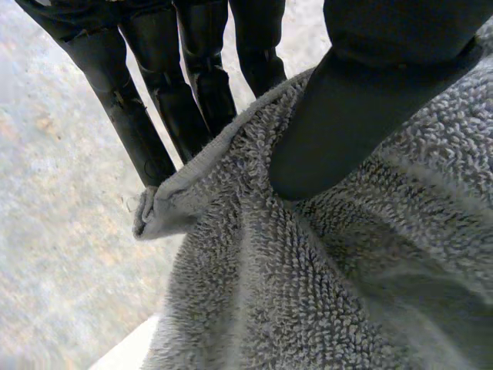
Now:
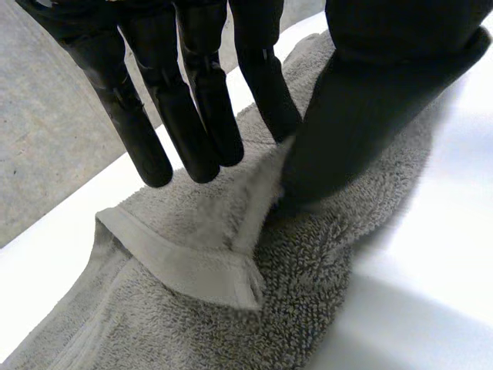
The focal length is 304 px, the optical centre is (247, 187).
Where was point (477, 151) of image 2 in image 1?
out of view
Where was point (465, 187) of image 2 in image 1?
out of view
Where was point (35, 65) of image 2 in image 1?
hidden
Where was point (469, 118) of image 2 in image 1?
out of view
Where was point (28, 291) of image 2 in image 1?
out of view
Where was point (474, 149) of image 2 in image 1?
out of view
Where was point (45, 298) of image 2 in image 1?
out of view
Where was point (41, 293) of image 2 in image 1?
out of view
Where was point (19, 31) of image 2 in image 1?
hidden
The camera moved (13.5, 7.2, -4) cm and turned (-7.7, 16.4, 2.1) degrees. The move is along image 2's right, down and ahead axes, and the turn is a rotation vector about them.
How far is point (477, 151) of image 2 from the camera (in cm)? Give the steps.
Same point in image 1: out of view, so can't triangulate
Estimated depth ≈ 23.7 cm
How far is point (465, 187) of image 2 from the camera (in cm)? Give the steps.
Same point in image 1: out of view, so can't triangulate
Estimated depth ≈ 21.7 cm
